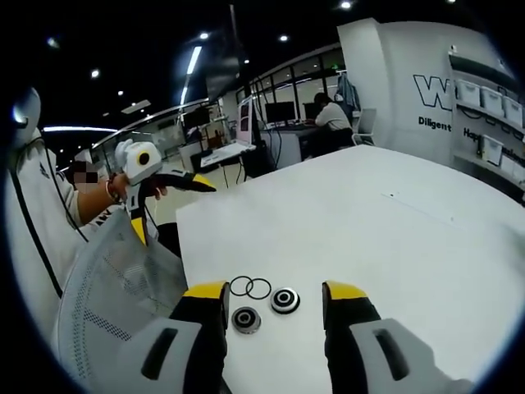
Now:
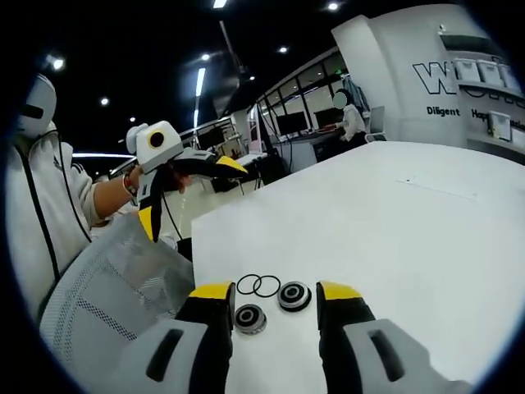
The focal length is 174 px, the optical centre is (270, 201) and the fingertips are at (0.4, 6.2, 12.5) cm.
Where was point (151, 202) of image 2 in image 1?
[140, 213]
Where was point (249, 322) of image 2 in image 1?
[247, 323]
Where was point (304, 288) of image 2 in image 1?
[294, 294]
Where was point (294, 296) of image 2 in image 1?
[285, 301]
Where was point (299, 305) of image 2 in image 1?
[290, 309]
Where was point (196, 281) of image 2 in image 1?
[188, 280]
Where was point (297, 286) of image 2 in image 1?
[288, 292]
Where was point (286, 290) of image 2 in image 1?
[279, 296]
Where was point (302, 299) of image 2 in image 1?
[293, 303]
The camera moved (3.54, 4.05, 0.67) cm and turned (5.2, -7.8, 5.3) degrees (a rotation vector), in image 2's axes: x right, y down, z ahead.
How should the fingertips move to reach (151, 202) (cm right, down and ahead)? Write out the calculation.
In image 1: (140, 213)
Lens distortion: too large to triangulate
Estimated depth ≈ 18.1 cm
Right of the camera ≈ -14.9 cm
Down from the camera ≈ 0.0 cm
From the fingertips = (right, down, depth) - fingertips = (-14.9, 0.0, 18.1) - (0.4, 6.2, 12.5) = (-15.3, -6.2, 5.6) cm
If I closed now, would that point be between the fingertips? no
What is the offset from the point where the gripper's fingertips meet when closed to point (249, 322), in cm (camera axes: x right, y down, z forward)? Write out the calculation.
In image 1: (247, 323)
Lens distortion: significant, but it mostly cancels in the depth
With the camera's turn undone = (247, 323) rotated by (-5.2, 7.8, -5.3) degrees = (283, 348)
Disparity in x = 283 - 249 = 34 px
Pixels from centre = 283 - 270 = 13 px
Depth = (focal length * move right - pixels from centre * move ahead) / disparity = (174 * 3.54 - 13 * 0.67) / 34 = (615.96 - 8.71) / 34 = 607.25 / 34 = 17.9 cm
Right of the camera ≈ -2.6 cm
Down from the camera ≈ 15.0 cm
From the fingertips = (right, down, depth) - fingertips = (-2.6, 15.0, 17.9) - (0.4, 6.2, 12.5) = (-3.0, 8.8, 5.4) cm
If I closed now, would that point be between the fingertips? no
